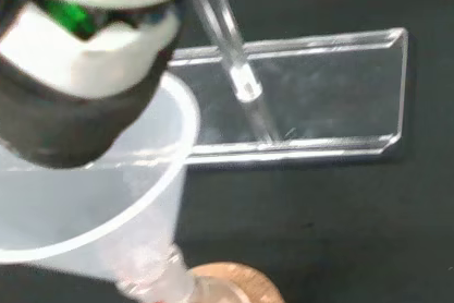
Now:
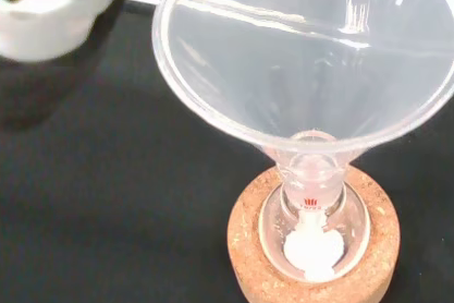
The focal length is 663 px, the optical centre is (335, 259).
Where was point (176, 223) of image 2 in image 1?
out of view
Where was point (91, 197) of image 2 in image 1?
out of view
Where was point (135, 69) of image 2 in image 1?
hidden
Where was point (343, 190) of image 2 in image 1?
[199, 285]
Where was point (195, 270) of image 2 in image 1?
out of view
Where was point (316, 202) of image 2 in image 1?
[165, 301]
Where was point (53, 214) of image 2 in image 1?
out of view
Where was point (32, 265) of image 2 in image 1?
out of view
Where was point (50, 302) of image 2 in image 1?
out of view
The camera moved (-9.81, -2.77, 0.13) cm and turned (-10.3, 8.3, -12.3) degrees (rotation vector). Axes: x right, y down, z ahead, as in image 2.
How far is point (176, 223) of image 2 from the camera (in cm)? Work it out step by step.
Same point in image 1: out of view, so can't triangulate
Estimated depth ≈ 33.5 cm
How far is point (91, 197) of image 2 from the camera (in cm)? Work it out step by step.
Same point in image 1: out of view, so can't triangulate
Estimated depth ≈ 34.0 cm
